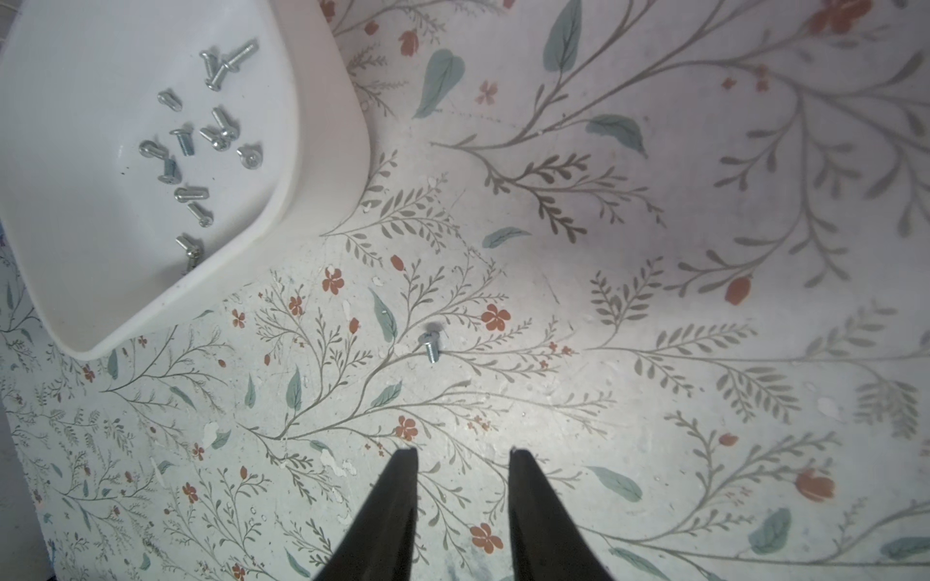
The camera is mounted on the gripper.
Sideways move to line up with the stray screw at pixel (431, 346), please.
1.8 cm left.
The stray screw at pixel (431, 346): how far in front of the fingers, along the direction the hand points?
Roughly 8.3 cm.
